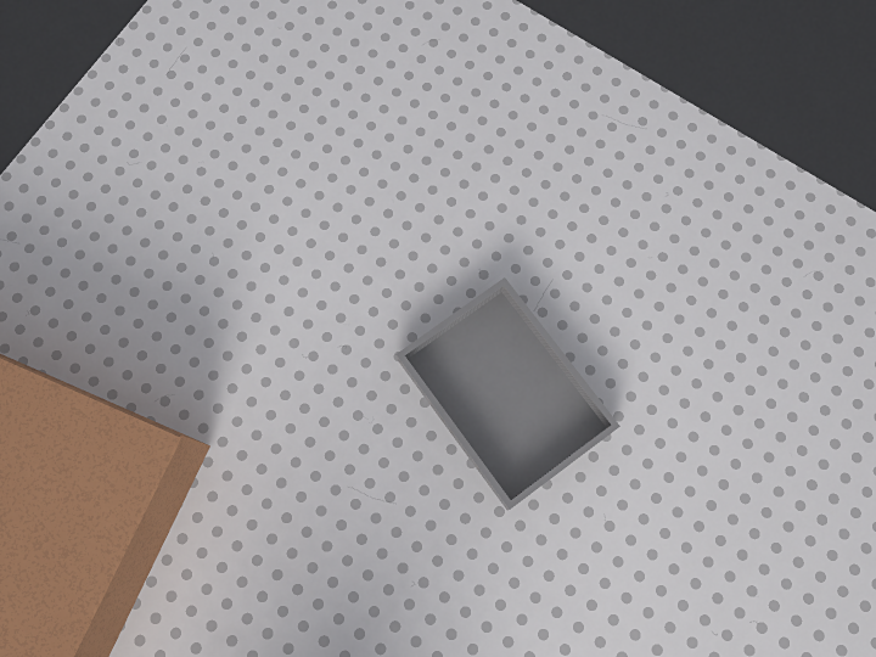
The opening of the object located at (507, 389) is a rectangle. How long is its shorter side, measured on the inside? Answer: 1.9 inches
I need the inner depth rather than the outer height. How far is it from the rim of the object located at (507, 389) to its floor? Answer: 0.4 inches
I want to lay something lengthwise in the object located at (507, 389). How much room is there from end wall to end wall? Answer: 2.7 inches
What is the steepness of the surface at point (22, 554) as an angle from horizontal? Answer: 0°
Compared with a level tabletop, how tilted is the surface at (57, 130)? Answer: 0°
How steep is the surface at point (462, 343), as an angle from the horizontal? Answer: 0°
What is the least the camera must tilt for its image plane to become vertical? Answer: 77°
